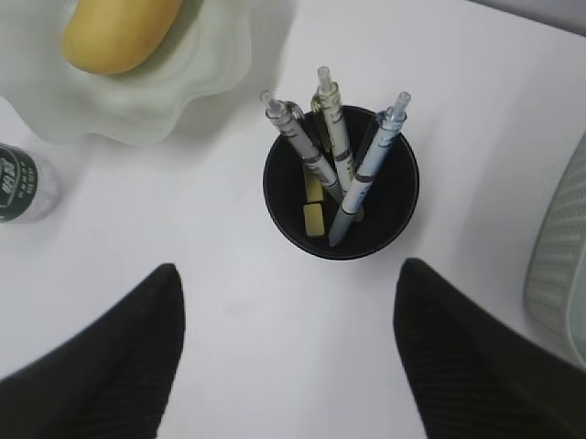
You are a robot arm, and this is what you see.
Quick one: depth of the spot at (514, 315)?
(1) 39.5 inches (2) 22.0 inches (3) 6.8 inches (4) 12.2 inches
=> 4
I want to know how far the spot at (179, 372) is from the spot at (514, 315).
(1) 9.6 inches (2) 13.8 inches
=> 1
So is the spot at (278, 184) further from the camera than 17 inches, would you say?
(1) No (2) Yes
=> 1
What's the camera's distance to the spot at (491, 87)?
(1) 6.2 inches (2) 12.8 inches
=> 2
